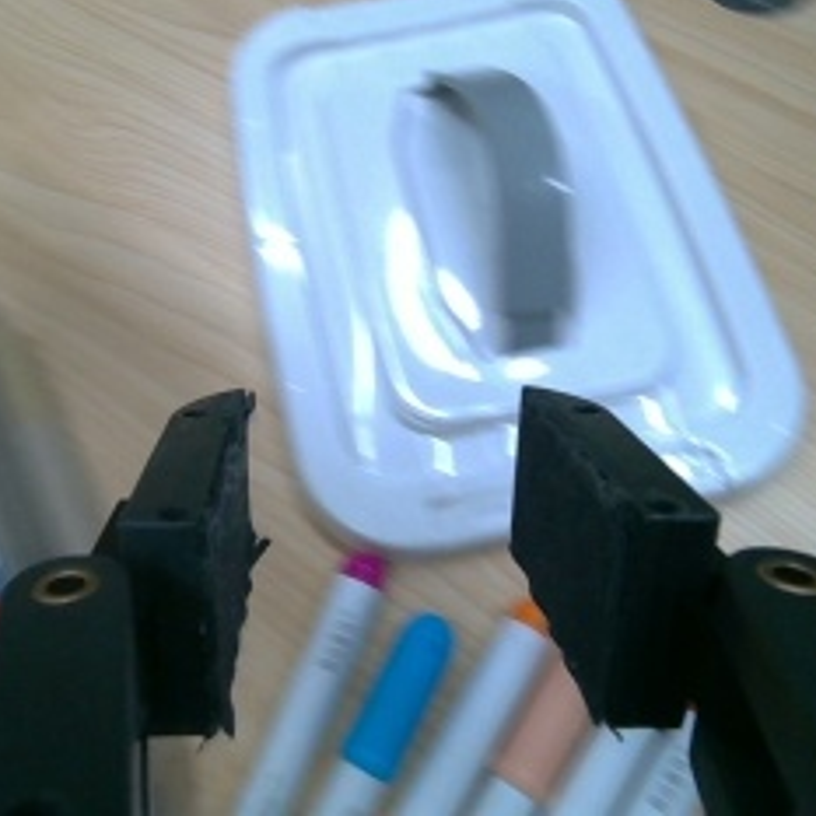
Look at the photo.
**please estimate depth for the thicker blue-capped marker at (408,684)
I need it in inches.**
8.5 in

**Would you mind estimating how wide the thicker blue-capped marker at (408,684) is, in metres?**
0.016 m

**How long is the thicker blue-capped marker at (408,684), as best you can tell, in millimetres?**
46 mm

